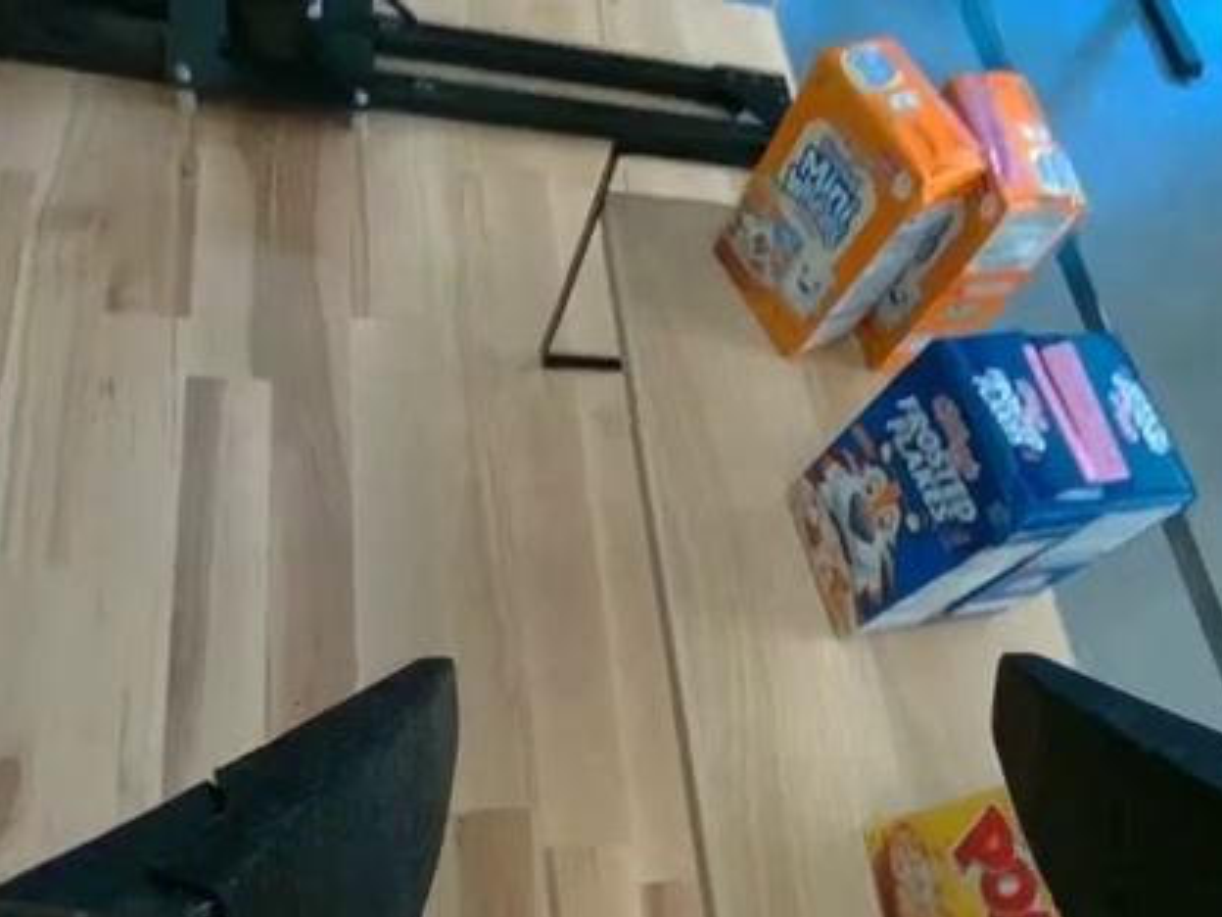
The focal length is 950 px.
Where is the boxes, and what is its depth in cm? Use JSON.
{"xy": [979, 468], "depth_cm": 31.7}
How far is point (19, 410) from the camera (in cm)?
48.9
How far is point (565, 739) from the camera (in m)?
0.504
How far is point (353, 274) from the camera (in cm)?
58.8
